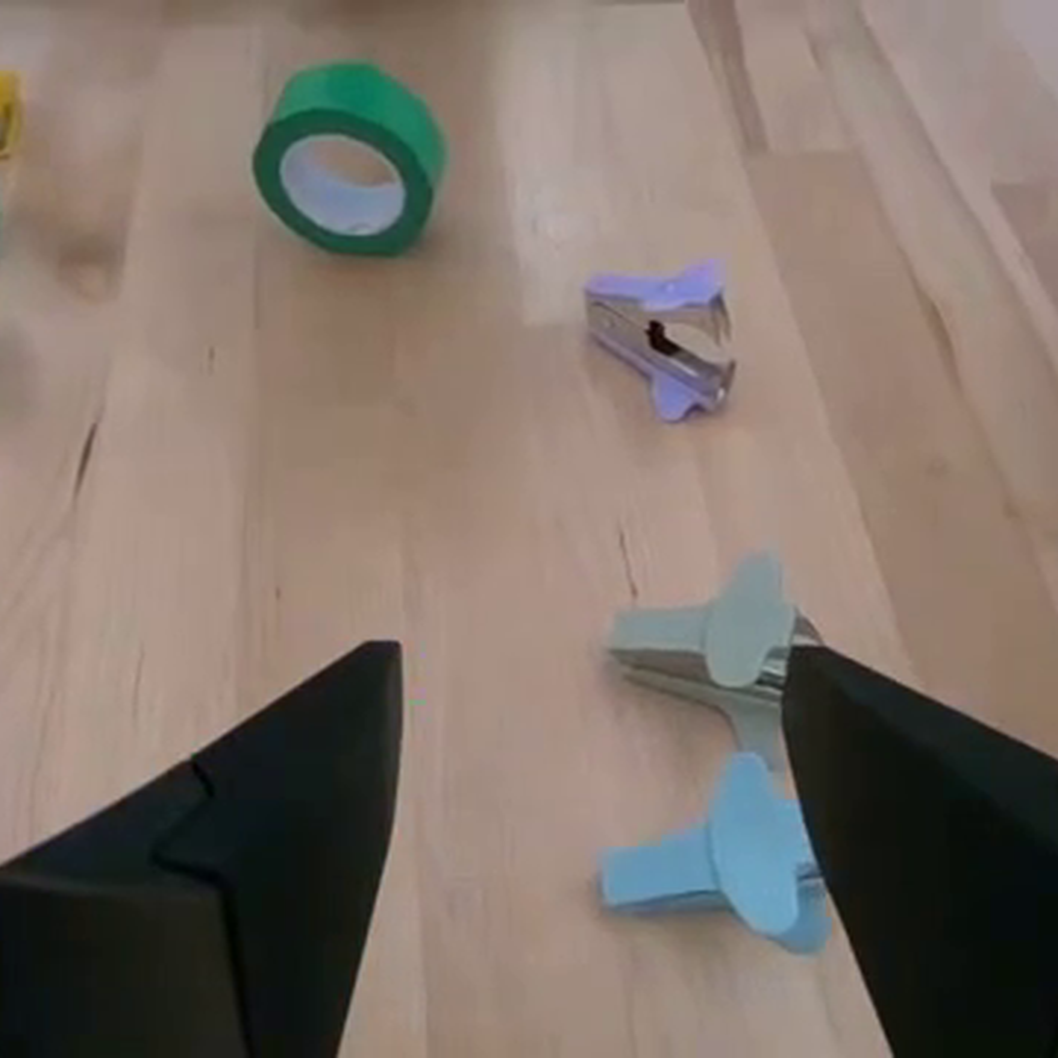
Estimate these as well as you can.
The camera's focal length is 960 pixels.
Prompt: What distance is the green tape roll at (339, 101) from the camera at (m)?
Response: 0.299

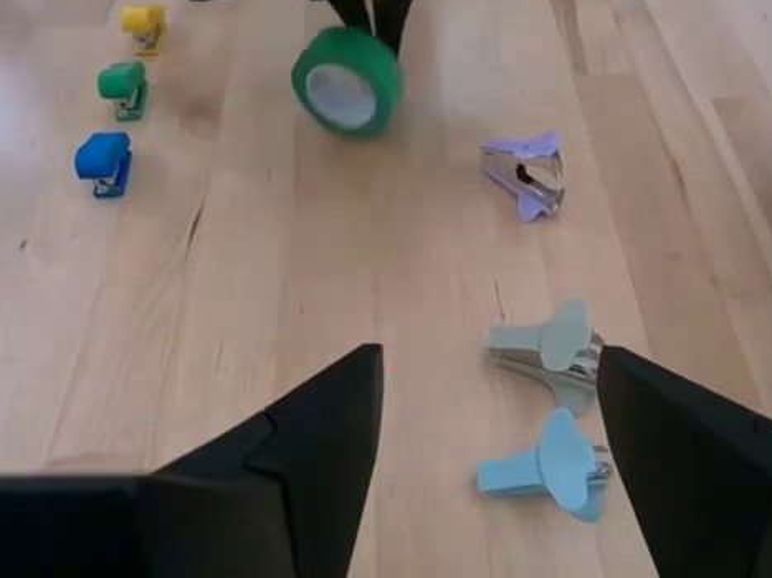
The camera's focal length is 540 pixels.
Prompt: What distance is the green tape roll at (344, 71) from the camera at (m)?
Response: 0.319

